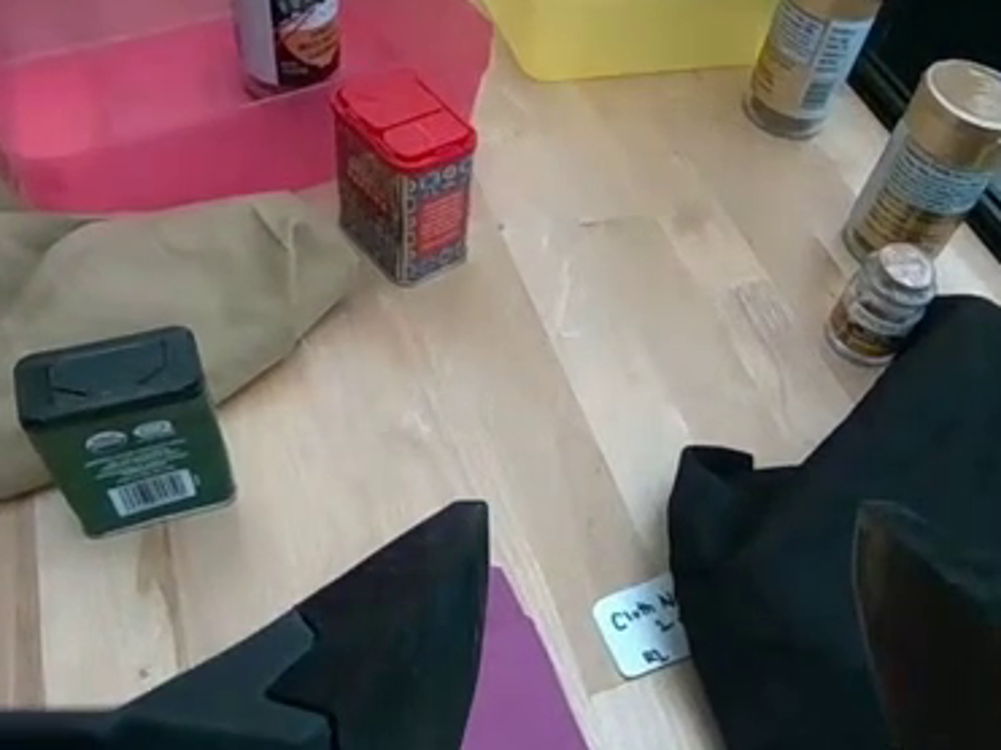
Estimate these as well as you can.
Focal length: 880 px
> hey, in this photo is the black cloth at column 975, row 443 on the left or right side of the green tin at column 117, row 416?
Right
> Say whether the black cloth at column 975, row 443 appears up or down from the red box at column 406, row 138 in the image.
Down
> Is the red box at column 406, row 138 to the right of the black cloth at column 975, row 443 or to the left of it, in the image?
Left
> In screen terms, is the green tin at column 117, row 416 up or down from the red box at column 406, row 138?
Down
